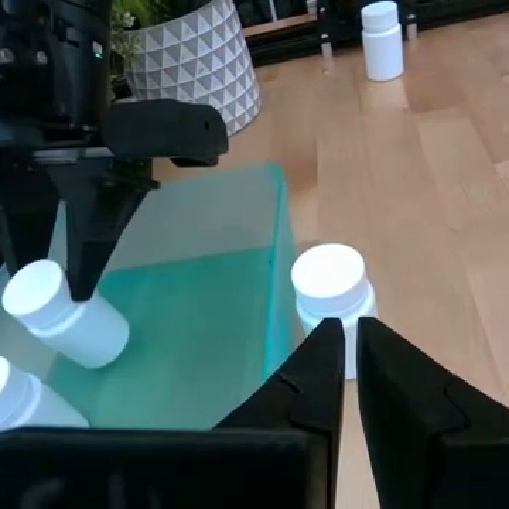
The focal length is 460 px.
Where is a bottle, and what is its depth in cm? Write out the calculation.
Position in the image: (334, 289)
Edge pixels: (300, 318), (375, 305)
Apparent size = √((375 − 300)² + (318 − 305)²) = 76 px
Actual size ≈ 3.9 cm
Depth = focal length × actual size / apparent size = 460 × 3.9 / 76 = 23.6 cm
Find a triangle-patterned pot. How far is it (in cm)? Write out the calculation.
Position in the image: (190, 65)
Edge pixels: (135, 96), (249, 58)
Apparent size = √((249 − 135)² + (96 − 58)²) = 120 px
Actual size ≈ 12.3 cm
Depth = focal length × actual size / apparent size = 460 × 12.3 / 120 = 47.1 cm
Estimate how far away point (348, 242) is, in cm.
33.6
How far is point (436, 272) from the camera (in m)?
0.298
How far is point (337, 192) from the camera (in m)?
0.381
